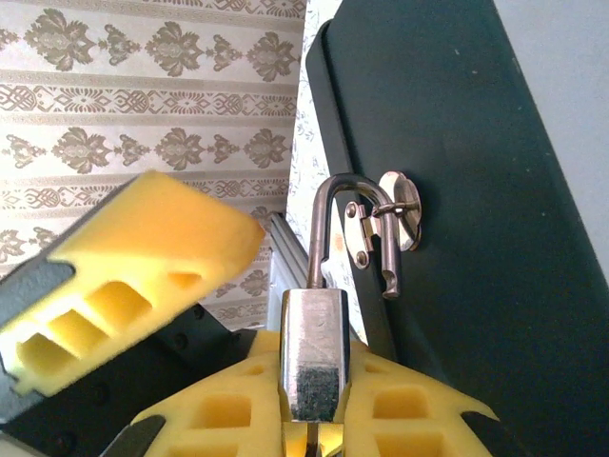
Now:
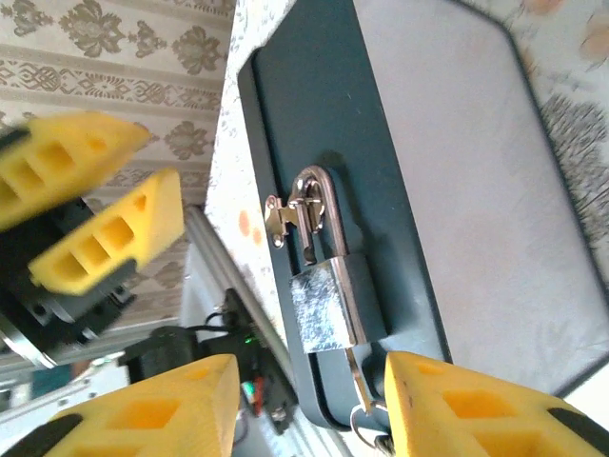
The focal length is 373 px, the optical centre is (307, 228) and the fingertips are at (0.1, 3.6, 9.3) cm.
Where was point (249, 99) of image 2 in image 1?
[320, 83]
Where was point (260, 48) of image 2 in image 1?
[331, 19]
